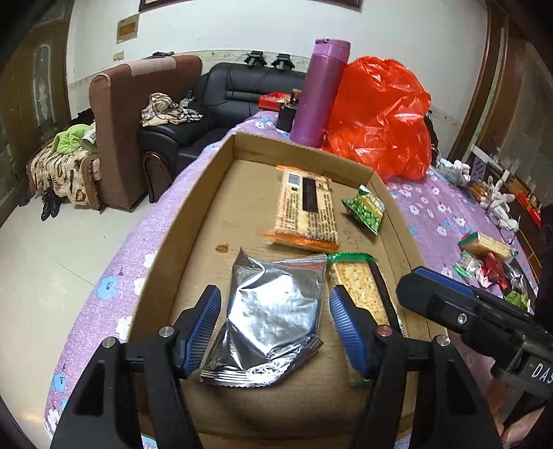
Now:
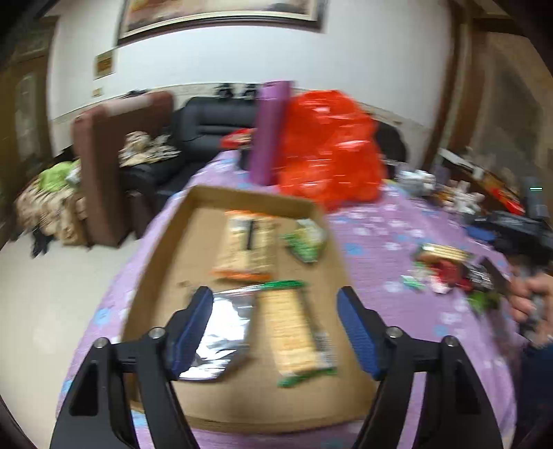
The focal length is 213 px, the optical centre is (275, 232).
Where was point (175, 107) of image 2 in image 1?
[200, 72]
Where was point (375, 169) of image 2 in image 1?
[426, 148]
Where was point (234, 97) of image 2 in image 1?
[264, 65]
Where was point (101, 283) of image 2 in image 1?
[111, 247]
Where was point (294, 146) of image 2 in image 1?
[343, 111]
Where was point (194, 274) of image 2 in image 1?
[239, 236]
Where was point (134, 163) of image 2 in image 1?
[155, 124]
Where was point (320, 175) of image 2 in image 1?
[373, 143]
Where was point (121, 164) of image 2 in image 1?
[142, 124]
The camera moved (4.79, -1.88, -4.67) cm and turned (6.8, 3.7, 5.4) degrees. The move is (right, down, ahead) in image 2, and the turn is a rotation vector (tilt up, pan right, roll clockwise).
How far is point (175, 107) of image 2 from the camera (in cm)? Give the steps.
Same point in image 1: (200, 72)
Lens distortion: too large to triangulate
Estimated depth ~ 146.4 cm
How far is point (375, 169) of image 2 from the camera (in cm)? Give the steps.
Same point in image 1: (426, 148)
Lens distortion: too large to triangulate
Estimated depth ~ 41.1 cm
